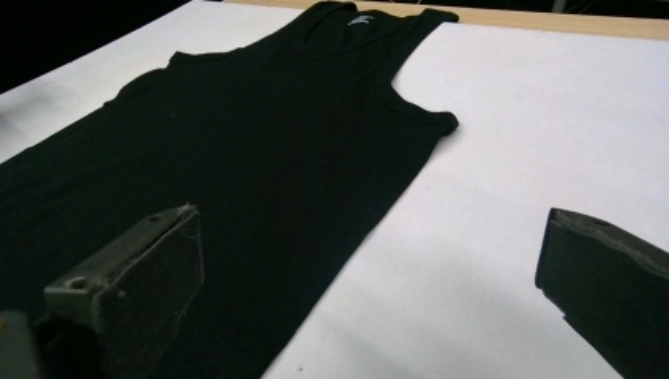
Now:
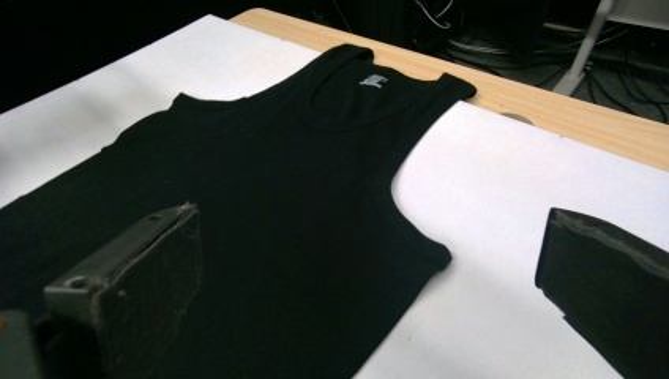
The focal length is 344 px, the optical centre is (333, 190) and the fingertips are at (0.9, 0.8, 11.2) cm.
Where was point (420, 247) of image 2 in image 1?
[426, 118]
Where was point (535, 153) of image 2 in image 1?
[522, 45]
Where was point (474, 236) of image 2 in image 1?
[475, 106]
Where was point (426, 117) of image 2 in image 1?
[416, 35]
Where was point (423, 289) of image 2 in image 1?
[435, 150]
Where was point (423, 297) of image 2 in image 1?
[437, 155]
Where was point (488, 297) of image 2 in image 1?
[497, 146]
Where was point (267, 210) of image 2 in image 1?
[274, 119]
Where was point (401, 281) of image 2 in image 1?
[414, 146]
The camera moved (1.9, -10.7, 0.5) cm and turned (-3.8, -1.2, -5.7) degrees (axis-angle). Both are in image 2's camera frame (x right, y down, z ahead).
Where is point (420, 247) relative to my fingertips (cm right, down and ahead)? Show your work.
In image 1: (426, 118)
Lens distortion: small
Without the rotation = (426, 118) rotated by (3.8, 1.2, 5.7) degrees = (443, 104)
Shift in y = 104 - 247 = -143 px
Pixels from centre = 104 - 190 = -86 px
Depth = (focal length · move down - pixels from centre · move ahead) / shift = (344 · (-10.7) - (-86) · 0.5) / (-143) = (-3680.8 - (-43)) / (-143) = -3637.8 / (-143) = 25.4 cm
Right of the camera = (x - centre x) · depth / focal length = (420 - 333) · 25.4 / 344 = 6.4 cm
Down from the camera = (y - centre y) · depth / focal length = (247 - 190) · 25.4 / 344 = 4.2 cm
Offset = (right, down, depth) - fingertips = (6.4, 4.2, 25.4) - (0.9, 0.8, 11.2) = (5.5, 3.4, 14.2) cm
Would the fingertips close on that exact spot? no
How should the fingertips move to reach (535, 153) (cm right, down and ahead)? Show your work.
In image 1: (522, 45)
Lens distortion: small
Without the rotation = (522, 45) rotated by (3.8, 1.2, 5.7) degrees = (553, 36)
Shift in y = 36 - 153 = -117 px
Pixels from centre = 36 - 190 = -154 px
Depth = (focal length · move down - pixels from centre · move ahead) / shift = (344 · (-10.7) - (-154) · 0.5) / (-117) = (-3680.8 - (-77)) / (-117) = -3603.8 / (-117) = 30.8 cm
Right of the camera ≈ 18.3 cm
Down from the camera ≈ -3.3 cm
Offset = (right, down, depth) - fingertips = (18.3, -3.3, 30.8) - (0.9, 0.8, 11.2) = (17.4, -4.1, 19.6) cm
Would the fingertips close on that exact spot? no
